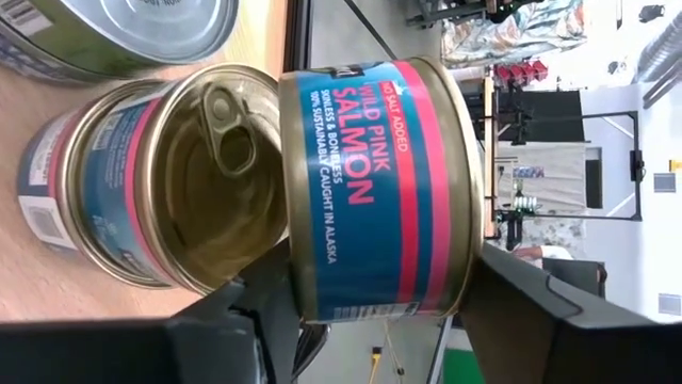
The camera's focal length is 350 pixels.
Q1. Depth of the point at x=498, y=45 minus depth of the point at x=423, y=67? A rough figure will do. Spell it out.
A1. four hundred sixteen centimetres

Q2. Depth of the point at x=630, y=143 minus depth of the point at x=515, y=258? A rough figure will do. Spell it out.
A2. three hundred three centimetres

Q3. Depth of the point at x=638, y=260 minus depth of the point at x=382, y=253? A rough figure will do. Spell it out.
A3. three hundred twenty-one centimetres

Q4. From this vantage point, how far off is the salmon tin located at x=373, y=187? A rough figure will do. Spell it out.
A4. eight centimetres

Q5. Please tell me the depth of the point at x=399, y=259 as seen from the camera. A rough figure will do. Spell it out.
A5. eight centimetres

